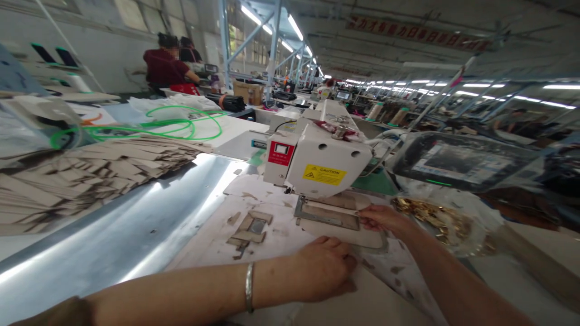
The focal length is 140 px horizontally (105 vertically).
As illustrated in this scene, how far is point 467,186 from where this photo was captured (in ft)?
1.10

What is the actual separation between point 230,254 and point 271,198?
166 mm

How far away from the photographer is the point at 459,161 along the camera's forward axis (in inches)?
12.14

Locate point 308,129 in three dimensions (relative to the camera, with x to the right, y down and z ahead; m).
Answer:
(0.027, -0.083, 0.254)

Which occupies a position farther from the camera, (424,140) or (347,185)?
(424,140)

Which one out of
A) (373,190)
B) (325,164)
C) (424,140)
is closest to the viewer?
(325,164)

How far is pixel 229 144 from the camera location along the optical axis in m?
0.64

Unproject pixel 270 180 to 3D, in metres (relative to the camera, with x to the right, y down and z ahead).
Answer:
(-0.044, 0.041, 0.280)

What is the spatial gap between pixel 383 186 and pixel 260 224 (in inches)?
18.28

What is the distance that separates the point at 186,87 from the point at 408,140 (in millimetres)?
2603

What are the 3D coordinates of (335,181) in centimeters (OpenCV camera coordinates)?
(7.0, 3.7, 23.9)

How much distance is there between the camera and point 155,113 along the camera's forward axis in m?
0.74

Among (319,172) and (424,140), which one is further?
(424,140)

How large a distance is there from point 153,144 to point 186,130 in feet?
0.79

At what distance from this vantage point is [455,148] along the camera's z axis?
29.3 centimetres

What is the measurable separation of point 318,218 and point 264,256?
14.9 cm

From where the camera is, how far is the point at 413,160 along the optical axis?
1.039ft

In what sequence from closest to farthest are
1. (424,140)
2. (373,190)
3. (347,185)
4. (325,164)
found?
(325,164) → (347,185) → (424,140) → (373,190)

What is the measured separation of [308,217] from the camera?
0.34 m

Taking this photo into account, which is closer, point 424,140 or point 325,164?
point 325,164

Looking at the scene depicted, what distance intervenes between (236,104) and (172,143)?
1.01 m

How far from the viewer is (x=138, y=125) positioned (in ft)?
2.01

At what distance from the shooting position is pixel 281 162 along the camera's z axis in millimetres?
240
